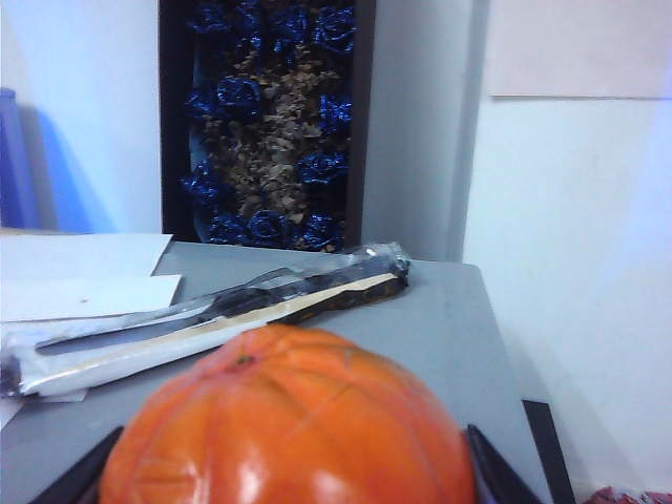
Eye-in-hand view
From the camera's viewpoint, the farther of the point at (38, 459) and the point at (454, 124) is the point at (454, 124).
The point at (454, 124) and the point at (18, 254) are 19.2 in apart.
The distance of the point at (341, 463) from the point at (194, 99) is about 21.1 in.
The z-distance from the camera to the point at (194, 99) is 21.2 in.
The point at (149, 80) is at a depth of 25.6 in.
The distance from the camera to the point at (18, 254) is 12.9 in.
